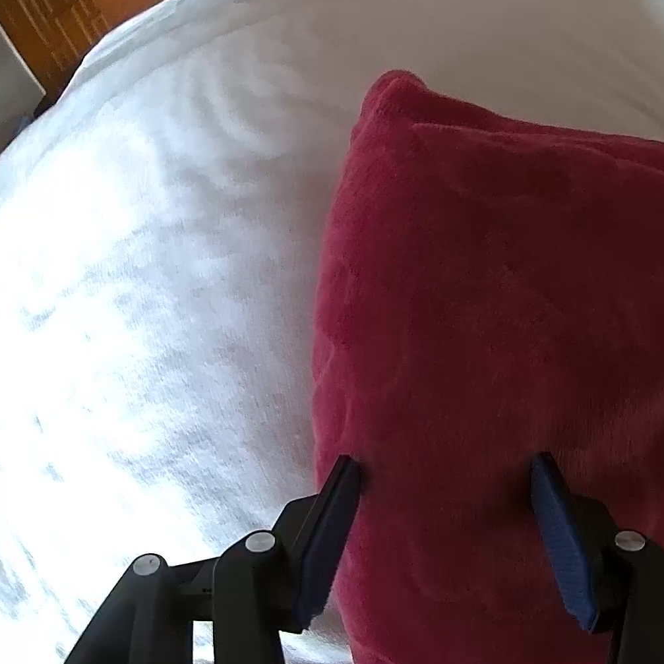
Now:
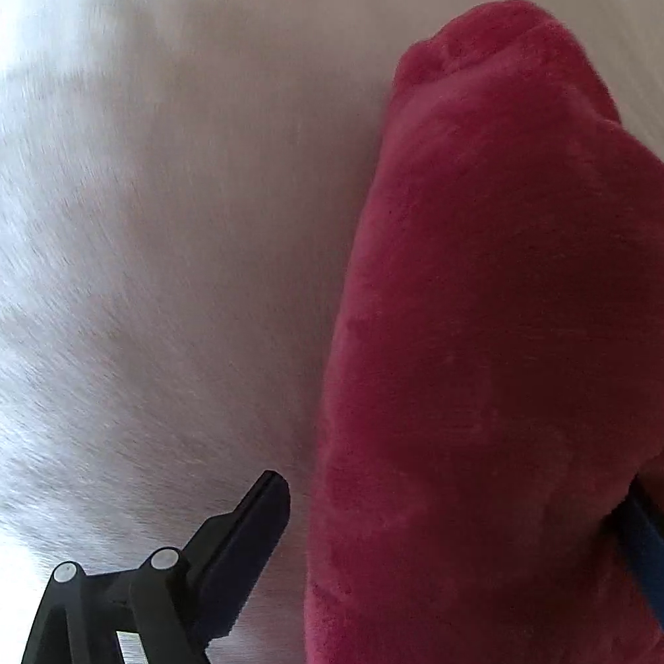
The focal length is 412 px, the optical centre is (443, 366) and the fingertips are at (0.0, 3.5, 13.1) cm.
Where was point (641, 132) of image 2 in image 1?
[587, 100]
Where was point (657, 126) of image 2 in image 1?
[606, 88]
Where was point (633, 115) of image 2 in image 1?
[577, 89]
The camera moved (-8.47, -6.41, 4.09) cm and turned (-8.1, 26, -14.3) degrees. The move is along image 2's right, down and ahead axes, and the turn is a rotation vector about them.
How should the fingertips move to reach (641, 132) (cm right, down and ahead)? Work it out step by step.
In image 1: (587, 100)
Lens distortion: noticeable, but triangulation still works here
Without the rotation = (587, 100) rotated by (8.1, -26, 14.3) degrees = (469, 61)
Disparity in x = 469 - 641 = -172 px
Pixels from centre = 469 - 443 = 26 px
Depth = (focal length * move right - pixels from centre * move ahead) / disparity = (412 * (-8.47) - 26 * 4.09) / (-172) = (-3489.64 - 106.34) / (-172) = -3595.98 / (-172) = 20.9 cm
Right of the camera ≈ 12.6 cm
Down from the camera ≈ -14.9 cm
Offset = (right, down, depth) - fingertips = (12.6, -14.9, 20.9) - (0.0, 3.5, 13.1) = (12.6, -18.4, 7.8) cm
Between the fingers? no
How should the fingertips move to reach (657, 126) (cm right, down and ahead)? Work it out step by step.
In image 1: (606, 88)
Lens distortion: noticeable, but triangulation still works here
Without the rotation = (606, 88) rotated by (8.1, -26, 14.3) degrees = (488, 59)
Disparity in x = 488 - 657 = -169 px
Pixels from centre = 488 - 443 = 45 px
Depth = (focal length * move right - pixels from centre * move ahead) / disparity = (412 * (-8.47) - 45 * 4.09) / (-169) = (-3489.64 - 184.05) / (-169) = -3673.69 / (-169) = 21.7 cm
Right of the camera ≈ 14.5 cm
Down from the camera ≈ -16.2 cm
Offset = (right, down, depth) - fingertips = (14.5, -16.2, 21.7) - (0.0, 3.5, 13.1) = (14.5, -19.7, 8.6) cm
Between the fingers? no
